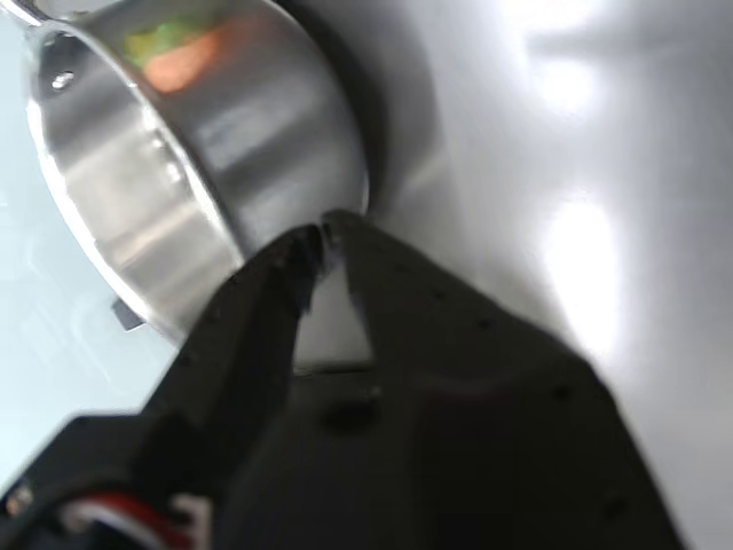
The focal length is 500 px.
How far would I have to move to get from the spot at (191, 116) to the spot at (586, 147) in a straight line?
a) 7.0 cm b) 14.3 cm
Answer: b
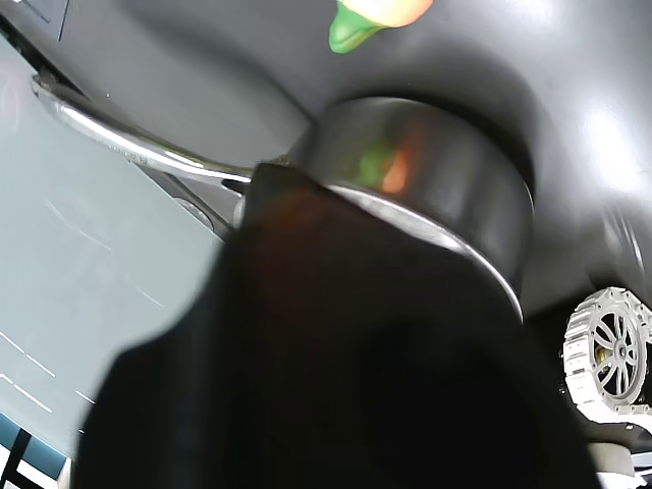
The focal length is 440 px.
How far would I have to move to get from the spot at (116, 296) to the spot at (606, 57) in a straight line?
a) 13.1 cm b) 113.6 cm c) 55.3 cm d) 26.9 cm
Answer: c
